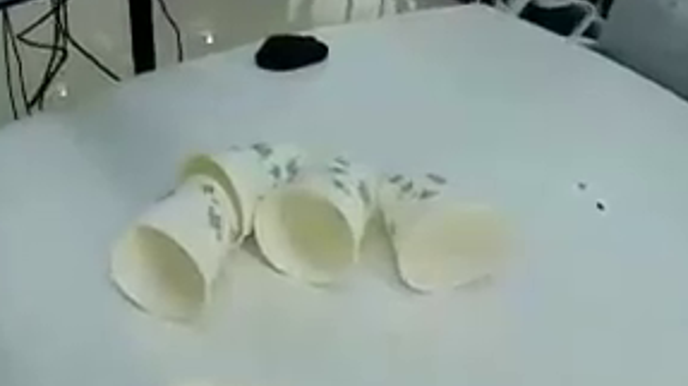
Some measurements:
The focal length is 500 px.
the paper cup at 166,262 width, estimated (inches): 2.2
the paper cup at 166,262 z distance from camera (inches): 11.5
